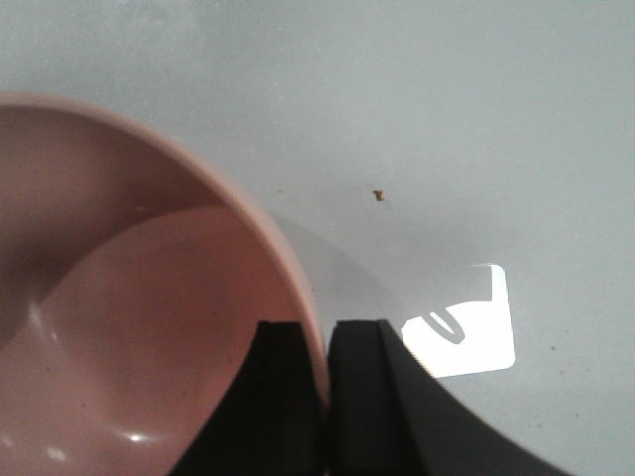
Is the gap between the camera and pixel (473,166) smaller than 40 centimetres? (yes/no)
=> yes
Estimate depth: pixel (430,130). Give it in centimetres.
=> 16.8 centimetres
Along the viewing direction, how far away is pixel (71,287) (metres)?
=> 0.160 metres
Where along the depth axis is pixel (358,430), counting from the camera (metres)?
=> 0.077 metres
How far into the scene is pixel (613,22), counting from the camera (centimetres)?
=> 16.1 centimetres
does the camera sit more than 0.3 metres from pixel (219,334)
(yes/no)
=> no
